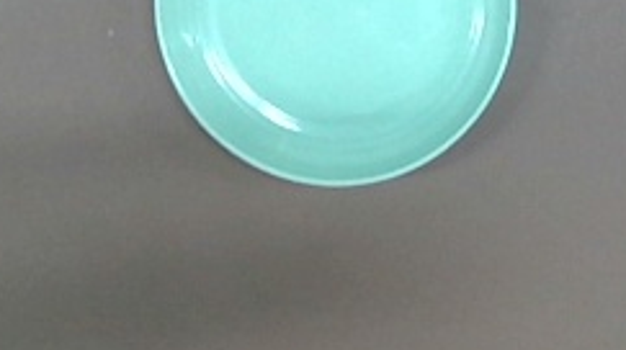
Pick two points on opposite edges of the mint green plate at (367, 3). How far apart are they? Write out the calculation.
True size ≈ 19.6 cm
Opposite edges: (155, 3), (513, 3)
Size in the image = 513 - 155 = 358 px
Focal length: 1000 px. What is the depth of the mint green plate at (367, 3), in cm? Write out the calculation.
Distance = focal length × true size / size in the image = 1000 × 19.6 / 358 = 54.7 cm
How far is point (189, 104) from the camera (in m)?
0.55
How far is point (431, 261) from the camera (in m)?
0.59
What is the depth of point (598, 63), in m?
0.57
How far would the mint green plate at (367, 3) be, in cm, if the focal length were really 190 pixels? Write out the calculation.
Distance = focal length × true size / size in the image = 190 × 19.6 / 358 = 10.4 cm
